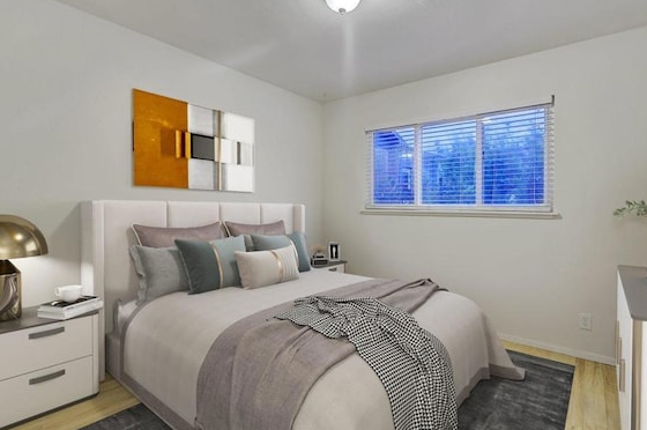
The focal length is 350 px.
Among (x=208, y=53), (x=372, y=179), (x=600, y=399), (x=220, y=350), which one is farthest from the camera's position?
(x=372, y=179)

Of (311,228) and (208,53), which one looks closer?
(208,53)

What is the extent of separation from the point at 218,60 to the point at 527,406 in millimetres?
3606

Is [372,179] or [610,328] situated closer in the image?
[610,328]

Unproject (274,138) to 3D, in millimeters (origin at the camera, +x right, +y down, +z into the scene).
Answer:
(-543, -859, 3899)

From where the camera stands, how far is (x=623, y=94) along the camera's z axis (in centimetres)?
256

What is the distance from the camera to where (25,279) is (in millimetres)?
2304

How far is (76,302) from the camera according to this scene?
220 centimetres

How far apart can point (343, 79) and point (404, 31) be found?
3.56ft

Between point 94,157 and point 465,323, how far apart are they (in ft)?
9.20

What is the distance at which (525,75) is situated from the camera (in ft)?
9.79

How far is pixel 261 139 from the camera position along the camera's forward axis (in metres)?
3.75

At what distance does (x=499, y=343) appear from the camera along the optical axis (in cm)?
240

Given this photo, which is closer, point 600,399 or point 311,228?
point 600,399

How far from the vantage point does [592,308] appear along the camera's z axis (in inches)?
107

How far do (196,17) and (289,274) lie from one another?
2008mm

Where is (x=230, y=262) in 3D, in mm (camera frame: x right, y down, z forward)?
(-685, 355, 2603)

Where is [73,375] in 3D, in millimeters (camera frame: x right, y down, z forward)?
(-1503, 963, 2154)

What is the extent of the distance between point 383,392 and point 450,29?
8.33 ft

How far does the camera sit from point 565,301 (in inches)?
112

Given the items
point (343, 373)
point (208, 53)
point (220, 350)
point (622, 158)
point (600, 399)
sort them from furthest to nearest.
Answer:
point (208, 53)
point (622, 158)
point (600, 399)
point (220, 350)
point (343, 373)

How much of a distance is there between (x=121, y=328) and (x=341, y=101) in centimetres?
331

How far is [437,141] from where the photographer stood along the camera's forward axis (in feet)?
11.8
